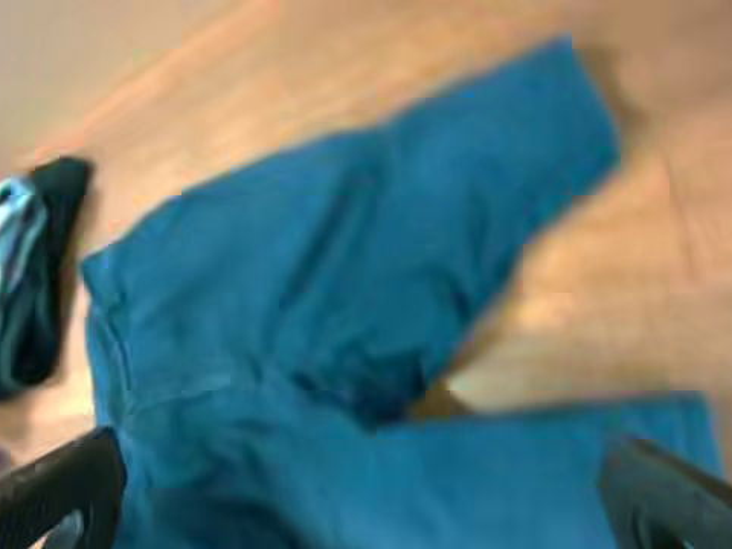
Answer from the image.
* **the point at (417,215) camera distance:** 0.340 m
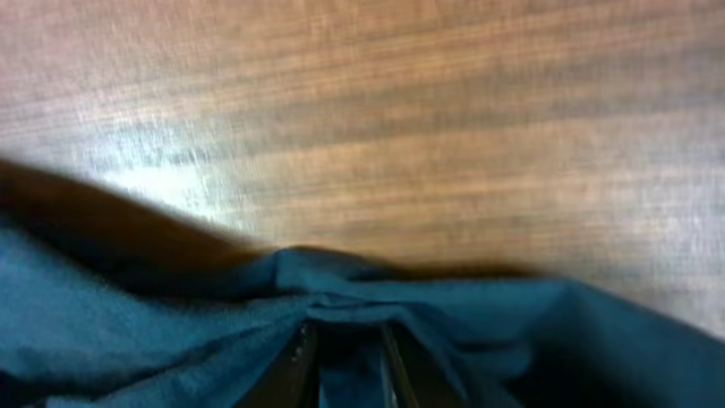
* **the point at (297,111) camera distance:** 0.099 m
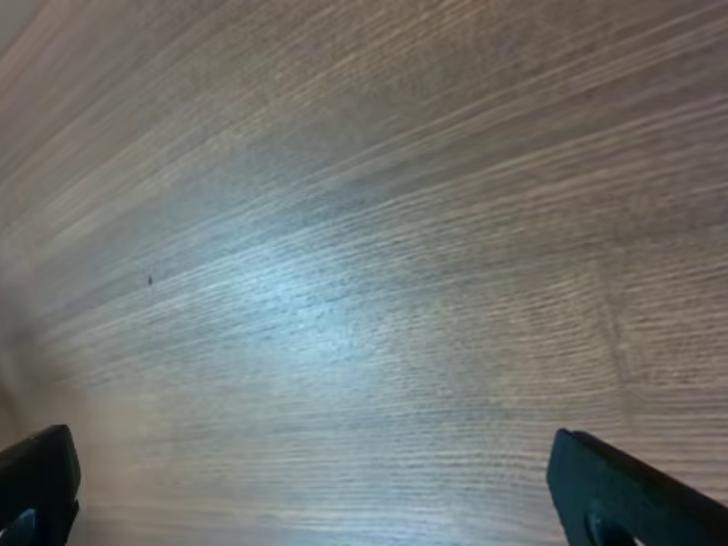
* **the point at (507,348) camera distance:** 0.199 m
